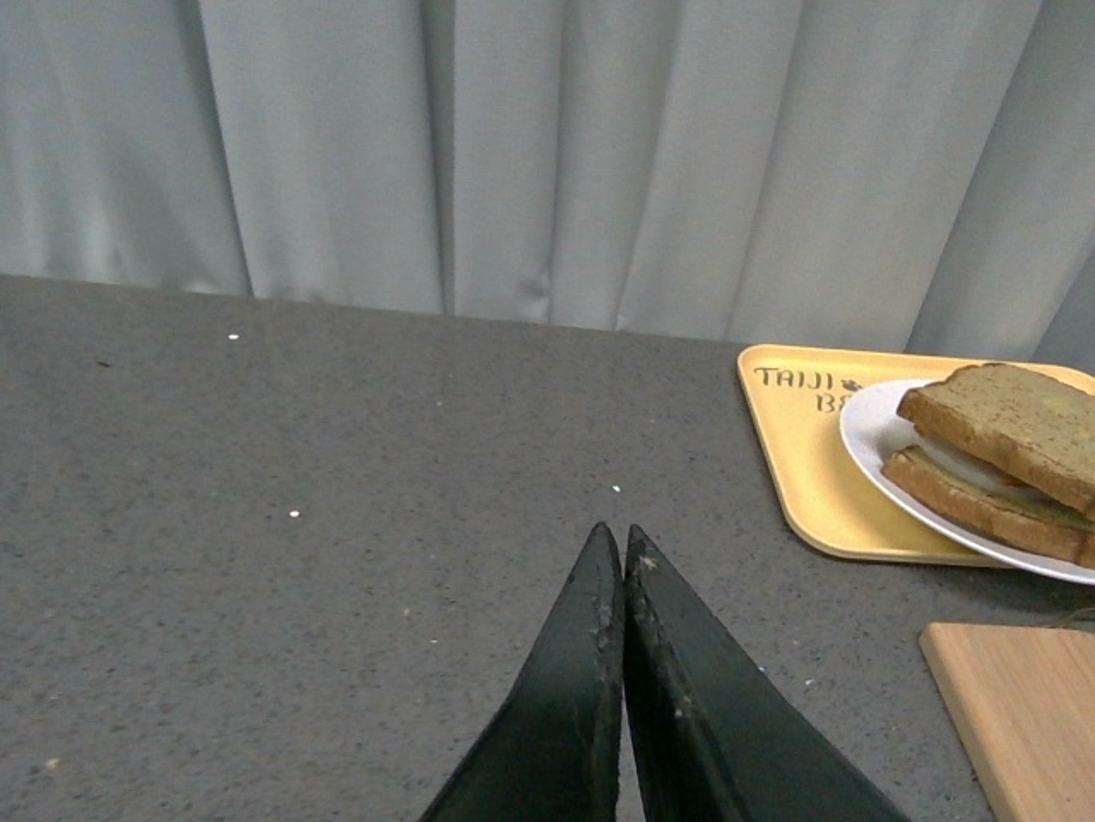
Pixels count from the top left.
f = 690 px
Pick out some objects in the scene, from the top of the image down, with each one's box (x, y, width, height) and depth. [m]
1. gray curtain: [0, 0, 1095, 370], 0.507 m
2. yellow tray: [737, 344, 358, 223], 0.543 m
3. sandwich: [881, 363, 214, 206], 0.374 m
4. white plate: [840, 378, 255, 208], 0.456 m
5. wooden cutting board: [920, 623, 175, 199], 0.325 m

